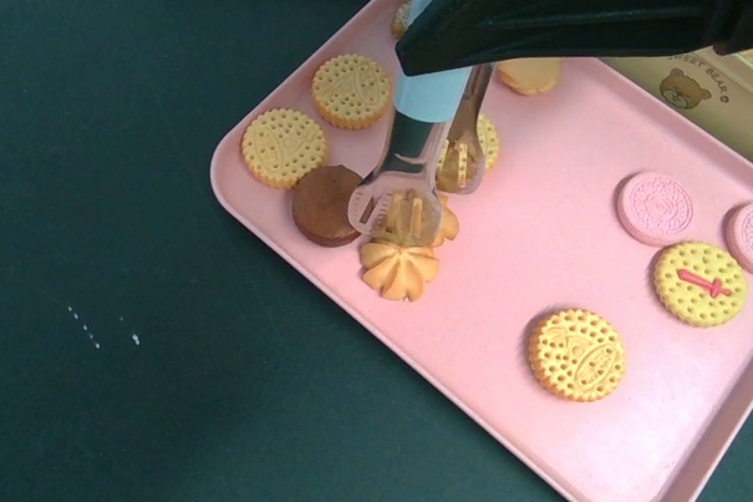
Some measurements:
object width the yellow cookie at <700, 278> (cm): 5.0
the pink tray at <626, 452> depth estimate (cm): 27.2
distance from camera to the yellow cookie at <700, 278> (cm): 29.2
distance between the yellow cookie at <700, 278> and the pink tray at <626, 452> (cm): 10.4
